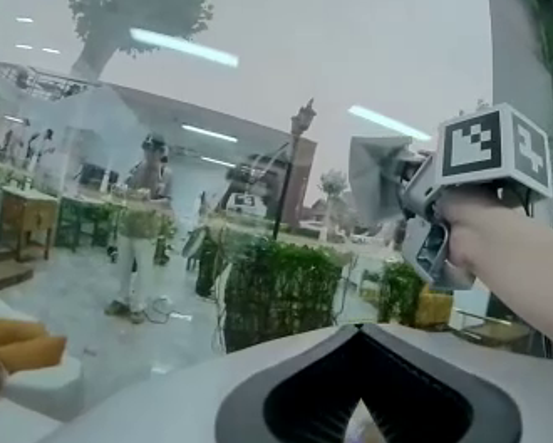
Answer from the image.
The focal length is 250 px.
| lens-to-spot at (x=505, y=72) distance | 56.6 cm |
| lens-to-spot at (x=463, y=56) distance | 54.3 cm |
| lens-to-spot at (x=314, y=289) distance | 52.4 cm |
